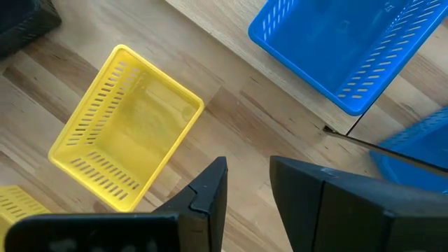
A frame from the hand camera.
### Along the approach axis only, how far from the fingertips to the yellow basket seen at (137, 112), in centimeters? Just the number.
19.0

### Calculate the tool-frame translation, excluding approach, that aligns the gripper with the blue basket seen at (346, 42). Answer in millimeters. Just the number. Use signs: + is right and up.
(119, 56)

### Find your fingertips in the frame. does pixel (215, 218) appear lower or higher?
lower

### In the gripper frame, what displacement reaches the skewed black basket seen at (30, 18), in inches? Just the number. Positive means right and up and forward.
(-9.5, 3.2, 7.6)

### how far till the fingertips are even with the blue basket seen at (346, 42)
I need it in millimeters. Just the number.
169

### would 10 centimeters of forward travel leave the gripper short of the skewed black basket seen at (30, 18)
yep

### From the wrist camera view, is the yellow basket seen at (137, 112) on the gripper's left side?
yep

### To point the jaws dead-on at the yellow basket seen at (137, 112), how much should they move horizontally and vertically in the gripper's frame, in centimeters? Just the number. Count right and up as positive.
(-13.0, -3.1)

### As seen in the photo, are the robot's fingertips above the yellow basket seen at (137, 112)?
nope

